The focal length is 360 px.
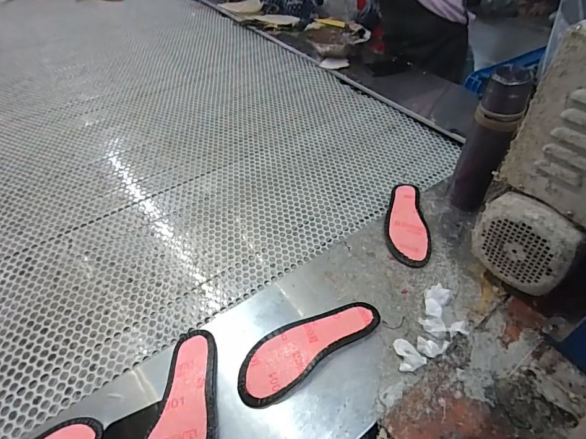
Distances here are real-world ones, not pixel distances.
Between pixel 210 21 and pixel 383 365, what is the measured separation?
1561 mm

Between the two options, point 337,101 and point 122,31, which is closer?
point 337,101

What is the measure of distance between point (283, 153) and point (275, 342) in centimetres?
51.5

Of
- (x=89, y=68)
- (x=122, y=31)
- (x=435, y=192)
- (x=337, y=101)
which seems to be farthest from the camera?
(x=122, y=31)

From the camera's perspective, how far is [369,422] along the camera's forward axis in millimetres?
437

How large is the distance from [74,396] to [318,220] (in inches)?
18.84

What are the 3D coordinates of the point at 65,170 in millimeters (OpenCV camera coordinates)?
(-521, -114, 866)

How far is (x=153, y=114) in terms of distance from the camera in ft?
3.387

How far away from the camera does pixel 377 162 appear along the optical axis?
0.856 meters

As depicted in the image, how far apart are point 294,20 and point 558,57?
4.261ft

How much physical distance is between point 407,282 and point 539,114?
30.5 centimetres

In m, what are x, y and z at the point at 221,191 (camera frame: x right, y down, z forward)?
(-0.154, -0.061, 0.799)

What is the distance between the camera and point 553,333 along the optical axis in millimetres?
474

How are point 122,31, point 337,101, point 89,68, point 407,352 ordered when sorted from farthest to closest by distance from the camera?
point 122,31 → point 89,68 → point 337,101 → point 407,352

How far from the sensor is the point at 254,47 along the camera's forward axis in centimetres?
134.2

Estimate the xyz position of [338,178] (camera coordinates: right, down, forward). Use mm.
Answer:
(106, -95, 816)

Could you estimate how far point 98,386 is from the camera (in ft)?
1.717

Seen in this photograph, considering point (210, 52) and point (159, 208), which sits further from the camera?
point (210, 52)

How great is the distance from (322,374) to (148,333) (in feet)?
0.936

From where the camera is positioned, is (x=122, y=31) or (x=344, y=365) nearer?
(x=344, y=365)

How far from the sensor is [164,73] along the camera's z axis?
47.50 inches

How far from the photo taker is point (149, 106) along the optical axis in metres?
1.065

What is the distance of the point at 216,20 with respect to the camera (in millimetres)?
1552
